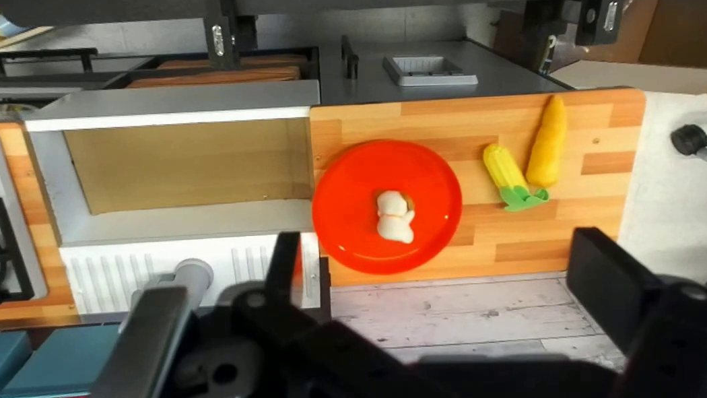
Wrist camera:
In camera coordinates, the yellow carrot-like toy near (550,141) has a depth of 22 in.
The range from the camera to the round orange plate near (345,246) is 25 in.
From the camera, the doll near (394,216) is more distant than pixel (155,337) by 19 in.
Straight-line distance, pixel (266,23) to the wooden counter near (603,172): 31 in.
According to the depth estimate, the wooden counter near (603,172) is 24 in from the camera.
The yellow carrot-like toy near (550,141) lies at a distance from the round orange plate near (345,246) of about 11 in.
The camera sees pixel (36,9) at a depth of 14 in.
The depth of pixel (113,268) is 26 in.
